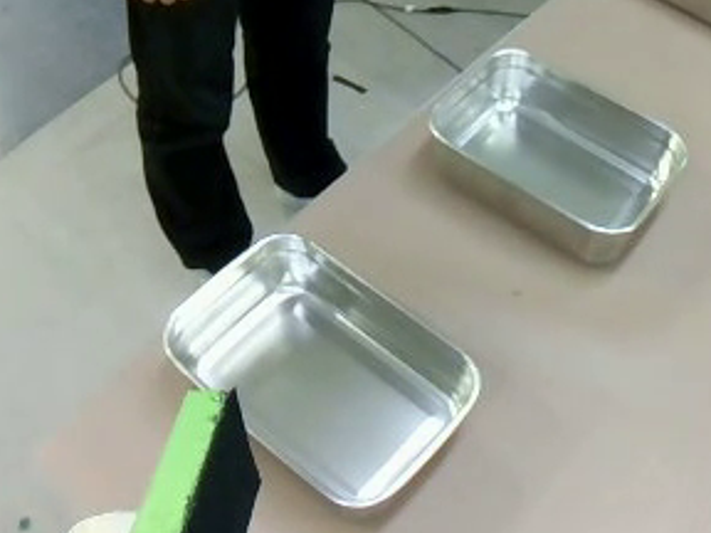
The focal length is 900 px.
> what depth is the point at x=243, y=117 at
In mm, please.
1933 millimetres
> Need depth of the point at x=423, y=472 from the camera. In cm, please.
56.8 centimetres
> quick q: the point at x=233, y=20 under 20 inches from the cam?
No
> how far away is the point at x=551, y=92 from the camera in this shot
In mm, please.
703 millimetres
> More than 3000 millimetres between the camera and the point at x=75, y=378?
No
